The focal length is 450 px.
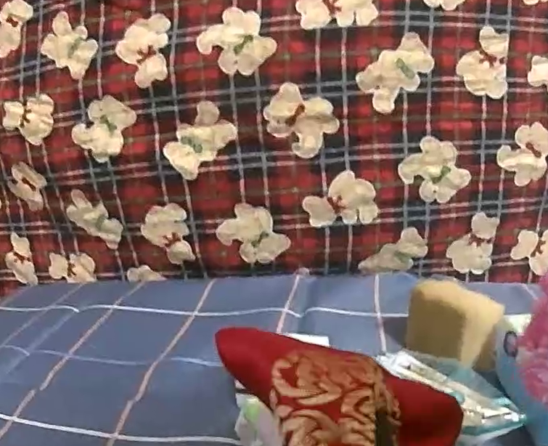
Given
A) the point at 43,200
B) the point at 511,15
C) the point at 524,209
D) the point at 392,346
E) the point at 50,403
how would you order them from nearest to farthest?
the point at 50,403 → the point at 392,346 → the point at 511,15 → the point at 524,209 → the point at 43,200

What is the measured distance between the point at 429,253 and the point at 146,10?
409 mm

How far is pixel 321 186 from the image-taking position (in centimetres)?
45.4

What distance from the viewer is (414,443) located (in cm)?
11.5

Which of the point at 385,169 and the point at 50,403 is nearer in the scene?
the point at 50,403

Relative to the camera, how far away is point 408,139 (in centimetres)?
43.4

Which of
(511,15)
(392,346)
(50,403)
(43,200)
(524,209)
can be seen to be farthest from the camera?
(43,200)

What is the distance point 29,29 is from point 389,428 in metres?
0.544

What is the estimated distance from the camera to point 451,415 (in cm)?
12.3

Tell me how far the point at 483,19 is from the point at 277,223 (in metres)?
0.309

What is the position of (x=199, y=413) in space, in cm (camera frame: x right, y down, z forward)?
(-5.1, 11.9, 26.3)

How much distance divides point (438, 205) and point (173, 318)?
29.6cm

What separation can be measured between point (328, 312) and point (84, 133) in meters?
0.326

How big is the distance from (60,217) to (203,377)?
0.321 meters

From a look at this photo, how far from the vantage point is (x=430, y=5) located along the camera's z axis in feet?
1.273

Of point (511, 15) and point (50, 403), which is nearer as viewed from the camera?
point (50, 403)

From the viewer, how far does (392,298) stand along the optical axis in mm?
430

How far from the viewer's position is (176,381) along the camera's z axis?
302 millimetres

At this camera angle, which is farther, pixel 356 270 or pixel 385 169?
pixel 356 270

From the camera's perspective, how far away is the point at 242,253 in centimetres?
49.2

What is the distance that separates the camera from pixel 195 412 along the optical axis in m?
0.265

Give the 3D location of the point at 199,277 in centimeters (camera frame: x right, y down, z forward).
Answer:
(-8.8, 6.2, 51.7)

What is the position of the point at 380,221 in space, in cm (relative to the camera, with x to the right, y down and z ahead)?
(11.2, -0.3, 46.3)
